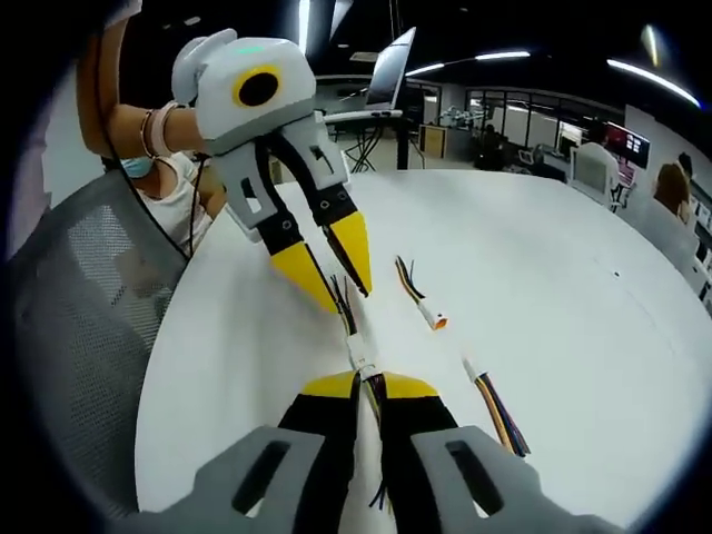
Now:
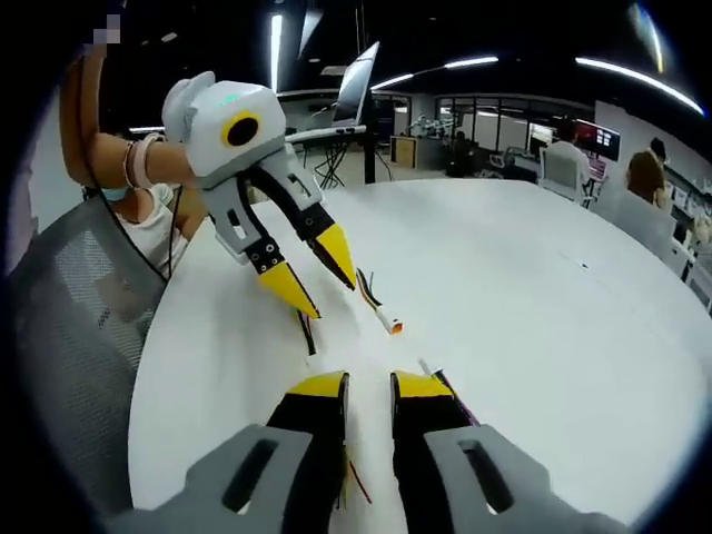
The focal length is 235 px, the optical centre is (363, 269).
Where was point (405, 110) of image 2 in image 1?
[435, 100]
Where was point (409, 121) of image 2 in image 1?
[439, 111]
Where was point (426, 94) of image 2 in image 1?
[457, 84]
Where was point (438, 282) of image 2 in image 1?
[475, 278]
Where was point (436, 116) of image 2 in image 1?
[466, 107]
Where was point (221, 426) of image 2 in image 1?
[235, 422]
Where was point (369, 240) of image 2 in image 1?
[403, 229]
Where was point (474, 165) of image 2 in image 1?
[503, 159]
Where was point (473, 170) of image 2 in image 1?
[502, 165]
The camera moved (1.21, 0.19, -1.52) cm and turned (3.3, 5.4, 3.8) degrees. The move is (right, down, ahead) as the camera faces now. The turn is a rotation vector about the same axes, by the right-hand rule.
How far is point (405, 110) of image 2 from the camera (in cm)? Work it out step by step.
In image 1: (435, 100)
Lens distortion: too large to triangulate
Depth by eye ≈ 465.2 cm
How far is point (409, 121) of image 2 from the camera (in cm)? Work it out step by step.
In image 1: (439, 111)
Lens distortion: too large to triangulate
Depth by eye ≈ 471.4 cm
